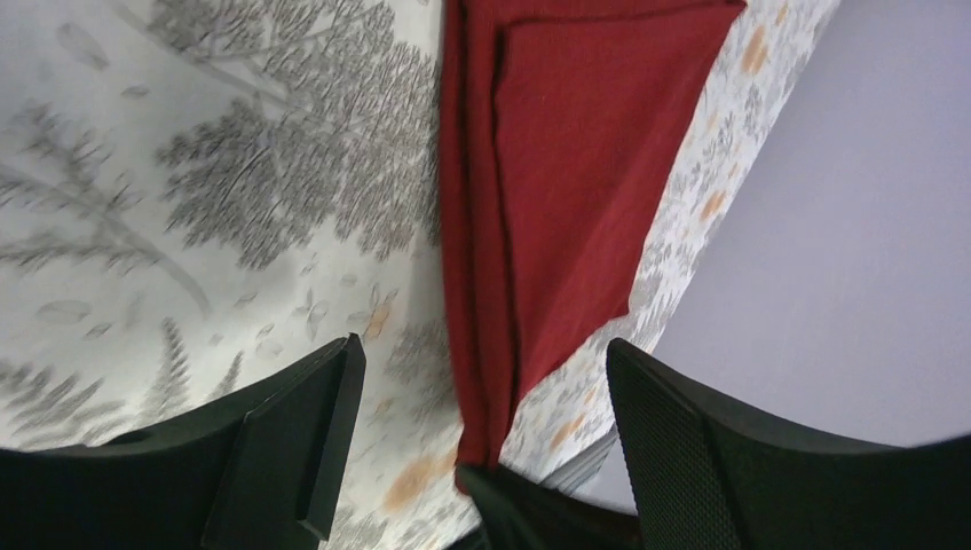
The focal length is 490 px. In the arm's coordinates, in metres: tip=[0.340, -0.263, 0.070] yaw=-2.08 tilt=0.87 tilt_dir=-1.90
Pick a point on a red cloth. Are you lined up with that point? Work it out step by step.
Red cloth: pixel (575, 75)
Spot straight below the gripper: (357, 259)
Gap right in the picture ~ 0.123 m
Gap up in the picture ~ 0.034 m
Picture right, in the arm's axes = (cos(yaw), sin(yaw)) = (cos(-2.08), sin(-2.08)) = (-0.487, -0.873)
Picture up, in the arm's axes = (-sin(yaw), cos(yaw)) = (0.873, -0.487)
Move = gap right * picture right + gap up * picture up = 0.123 * (-0.487, -0.873) + 0.034 * (0.873, -0.487) = (-0.030, -0.124) m
Goal = tip + move = (0.340, -0.263) + (-0.030, -0.124) = (0.310, -0.387) m
Length of the move = sqrt((-0.030)**2 + (-0.124)**2) = 0.128 m
Lined up (within 0.02 m)? 0.128 >= 0.02, so no
